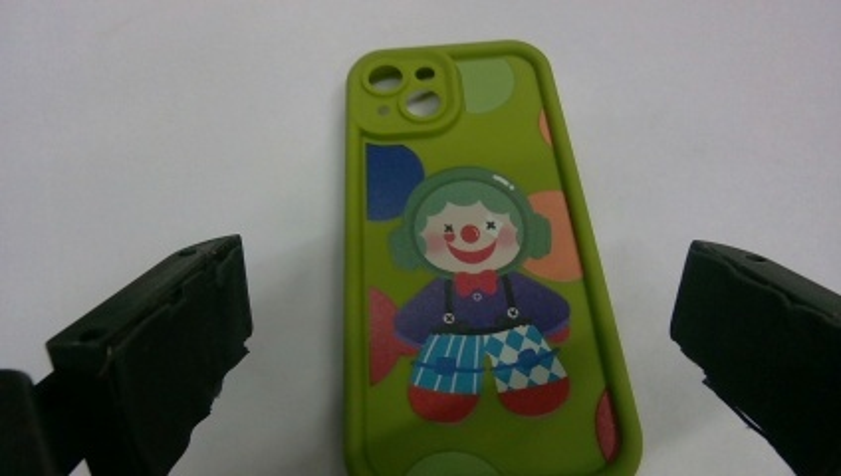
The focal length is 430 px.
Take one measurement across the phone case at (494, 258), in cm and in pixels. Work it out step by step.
True span ≈ 7.5 cm
Edges: (346, 258), (598, 258)
Span in the image = 598 - 346 = 252 px
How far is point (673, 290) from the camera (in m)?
0.132
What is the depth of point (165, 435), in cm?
6.4
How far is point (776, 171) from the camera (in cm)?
14.7
